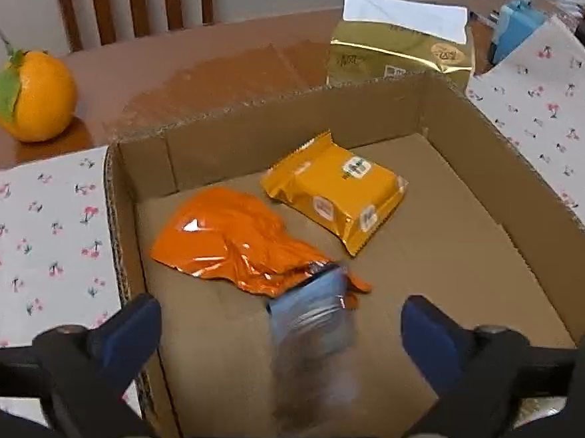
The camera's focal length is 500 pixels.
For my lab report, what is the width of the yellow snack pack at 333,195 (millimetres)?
That'd be about 56 mm.
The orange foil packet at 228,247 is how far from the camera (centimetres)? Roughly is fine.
Around 30 cm.
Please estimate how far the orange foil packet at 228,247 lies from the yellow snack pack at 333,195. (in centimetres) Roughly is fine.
Roughly 7 cm in a straight line.
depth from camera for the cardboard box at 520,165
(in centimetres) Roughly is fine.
30 cm from the camera.
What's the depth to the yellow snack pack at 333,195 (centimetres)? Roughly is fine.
Around 32 cm.
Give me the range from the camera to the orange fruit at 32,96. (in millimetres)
It's roughly 371 mm from the lens.
